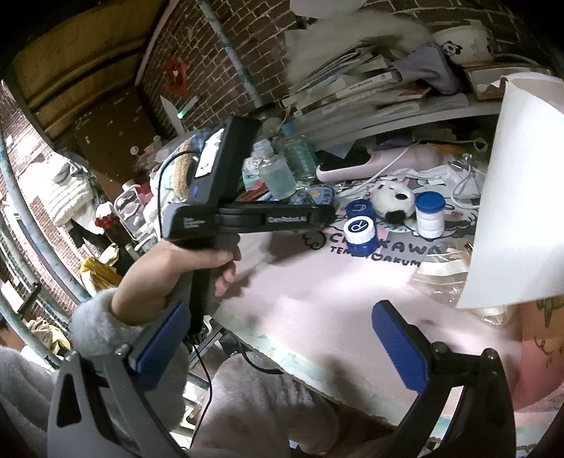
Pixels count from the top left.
Tell me the distance between the camera and pixel 308,320. (Unit: cm)
Roughly 17.0 cm from the viewpoint.

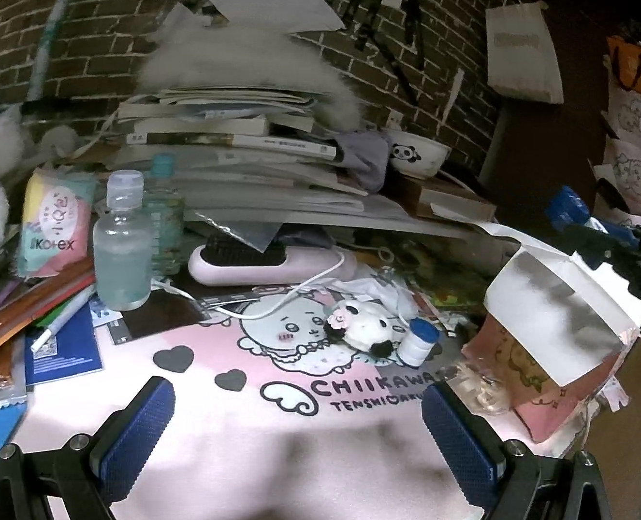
Tell me the distance between the camera and pixel 60,432. (Unit: cm)
Roughly 9.3 cm from the viewpoint.

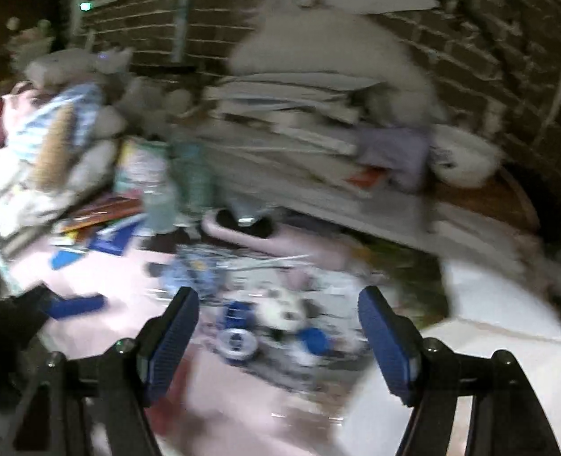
Tell me the distance between the camera and pixel 169,61. (Unit: cm)
Roughly 70.8 cm from the viewpoint.

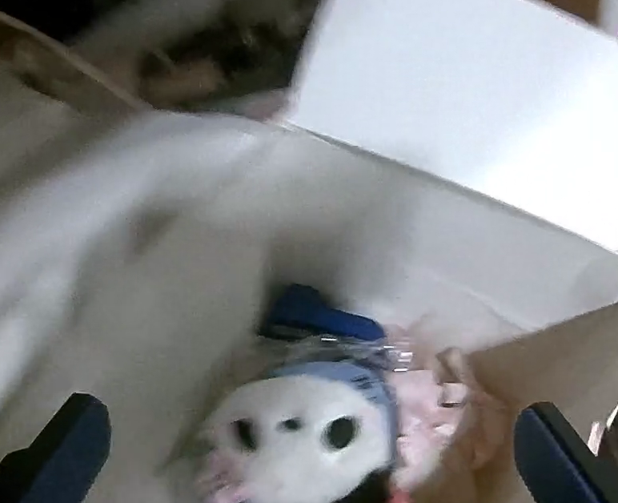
Tell me the distance between the camera and pixel 438,209. (Unit: cm)
Roughly 17.9 cm from the viewpoint.

